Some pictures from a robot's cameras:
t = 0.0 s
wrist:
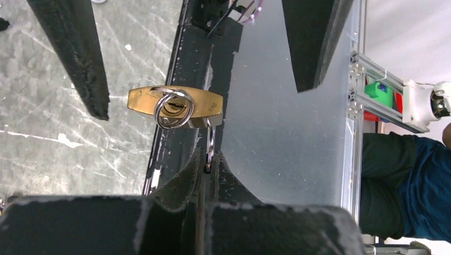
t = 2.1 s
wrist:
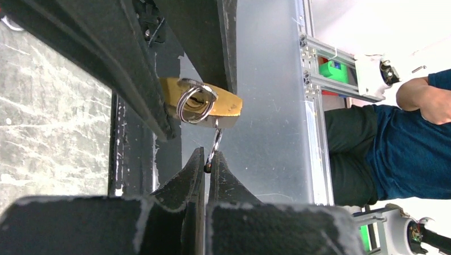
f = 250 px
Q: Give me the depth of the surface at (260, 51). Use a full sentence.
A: From the lens, the surface at (260, 51) is about 64.5 cm away.
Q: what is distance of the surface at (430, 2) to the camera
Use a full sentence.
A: The camera sees the surface at (430, 2) at a depth of 130.8 cm.
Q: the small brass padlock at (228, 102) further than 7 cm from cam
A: Yes.
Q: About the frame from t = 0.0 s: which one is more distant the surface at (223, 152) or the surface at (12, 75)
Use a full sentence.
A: Of the surface at (223, 152) and the surface at (12, 75), the one sitting further away is the surface at (223, 152).
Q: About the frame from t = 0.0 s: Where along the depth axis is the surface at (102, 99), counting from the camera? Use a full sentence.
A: The distance between the lens and the surface at (102, 99) is 8.4 cm.
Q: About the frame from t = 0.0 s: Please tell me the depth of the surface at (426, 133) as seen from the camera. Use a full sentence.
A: The range from the camera to the surface at (426, 133) is 89.6 cm.
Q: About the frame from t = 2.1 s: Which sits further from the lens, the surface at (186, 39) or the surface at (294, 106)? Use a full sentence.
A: Checking the surface at (294, 106) against the surface at (186, 39), the farther from the camera turns out to be the surface at (294, 106).
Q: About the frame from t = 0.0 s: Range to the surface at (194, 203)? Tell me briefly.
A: The surface at (194, 203) is at a depth of 7.1 cm.
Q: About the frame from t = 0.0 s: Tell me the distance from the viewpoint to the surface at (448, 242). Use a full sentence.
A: The z-distance from the camera to the surface at (448, 242) is 87.2 cm.
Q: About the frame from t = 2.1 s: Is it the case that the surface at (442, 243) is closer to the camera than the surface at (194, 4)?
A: No.
